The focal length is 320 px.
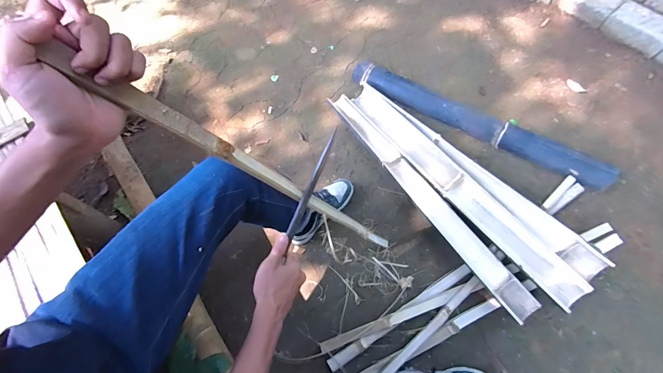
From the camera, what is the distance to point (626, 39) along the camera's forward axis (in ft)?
4.048

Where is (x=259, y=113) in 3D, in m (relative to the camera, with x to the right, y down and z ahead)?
(-0.282, -0.287, 1.267)

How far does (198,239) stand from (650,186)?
4.268ft

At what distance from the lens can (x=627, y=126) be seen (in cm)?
111.8

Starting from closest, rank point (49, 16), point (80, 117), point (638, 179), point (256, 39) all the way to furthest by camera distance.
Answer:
point (49, 16) → point (80, 117) → point (638, 179) → point (256, 39)

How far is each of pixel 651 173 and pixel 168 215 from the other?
1.372 meters

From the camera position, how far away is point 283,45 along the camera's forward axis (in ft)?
4.699

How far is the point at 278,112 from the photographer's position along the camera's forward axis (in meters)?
1.261

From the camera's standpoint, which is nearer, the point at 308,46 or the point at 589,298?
the point at 589,298

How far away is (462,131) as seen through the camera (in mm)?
1133

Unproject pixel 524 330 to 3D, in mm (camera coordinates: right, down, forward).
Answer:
(517, 387, 866)

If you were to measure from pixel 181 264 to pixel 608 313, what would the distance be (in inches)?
42.05

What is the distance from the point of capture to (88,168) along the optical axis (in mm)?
1169

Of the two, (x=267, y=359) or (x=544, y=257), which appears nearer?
(x=267, y=359)

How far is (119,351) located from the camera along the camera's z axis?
0.431 m

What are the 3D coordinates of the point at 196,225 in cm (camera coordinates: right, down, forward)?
(-21.4, 6.1, 51.3)

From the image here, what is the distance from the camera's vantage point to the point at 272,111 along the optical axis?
126.3 cm

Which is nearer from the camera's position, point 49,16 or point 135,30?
point 49,16

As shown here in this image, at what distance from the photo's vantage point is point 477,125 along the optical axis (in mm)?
1113

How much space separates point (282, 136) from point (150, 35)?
2.790 ft

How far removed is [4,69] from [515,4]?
171.9cm

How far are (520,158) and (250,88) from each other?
104.4 centimetres

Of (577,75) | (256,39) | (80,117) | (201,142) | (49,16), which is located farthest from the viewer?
(256,39)
